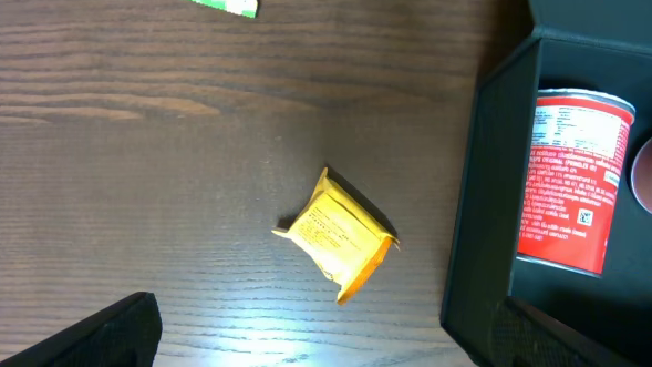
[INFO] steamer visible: No.
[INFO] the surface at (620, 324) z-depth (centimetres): 26
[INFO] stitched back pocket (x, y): Not in the image.
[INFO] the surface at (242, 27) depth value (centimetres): 28
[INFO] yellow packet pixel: (338, 235)
